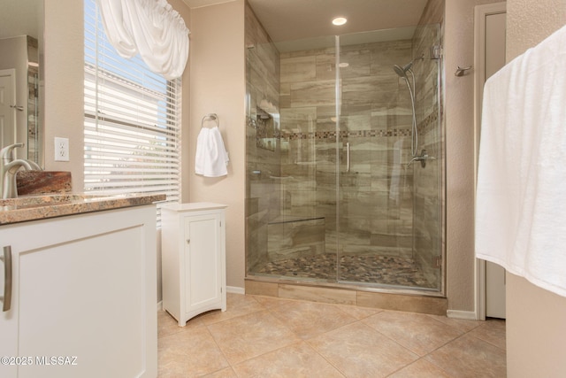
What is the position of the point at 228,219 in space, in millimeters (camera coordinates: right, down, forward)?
(-490, 271, 2395)

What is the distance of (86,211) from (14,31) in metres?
1.01

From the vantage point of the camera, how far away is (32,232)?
2.34 feet

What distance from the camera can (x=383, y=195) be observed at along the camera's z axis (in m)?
2.96

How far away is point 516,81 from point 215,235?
1.81m

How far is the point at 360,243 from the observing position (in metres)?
2.96

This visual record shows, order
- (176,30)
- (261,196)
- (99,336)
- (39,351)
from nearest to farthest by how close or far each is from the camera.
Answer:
1. (39,351)
2. (99,336)
3. (176,30)
4. (261,196)

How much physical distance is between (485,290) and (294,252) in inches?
66.0

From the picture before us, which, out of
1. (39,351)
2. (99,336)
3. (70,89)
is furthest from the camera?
(70,89)

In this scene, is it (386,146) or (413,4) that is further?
(386,146)

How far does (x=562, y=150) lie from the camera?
70cm

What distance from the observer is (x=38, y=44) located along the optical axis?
1263 mm

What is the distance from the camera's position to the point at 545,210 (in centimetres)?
72

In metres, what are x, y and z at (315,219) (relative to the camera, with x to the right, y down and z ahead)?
(0.37, 0.36, 3.07)

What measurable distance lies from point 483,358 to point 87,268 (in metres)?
1.98

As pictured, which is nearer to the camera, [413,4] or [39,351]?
[39,351]

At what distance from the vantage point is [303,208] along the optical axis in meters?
3.10

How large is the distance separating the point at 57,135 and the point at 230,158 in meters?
1.24

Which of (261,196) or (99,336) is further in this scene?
(261,196)

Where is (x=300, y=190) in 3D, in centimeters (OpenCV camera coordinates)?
(20, 2, 311)

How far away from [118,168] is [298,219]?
1891 mm

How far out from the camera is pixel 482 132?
107 cm

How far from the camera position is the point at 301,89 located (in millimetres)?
3199
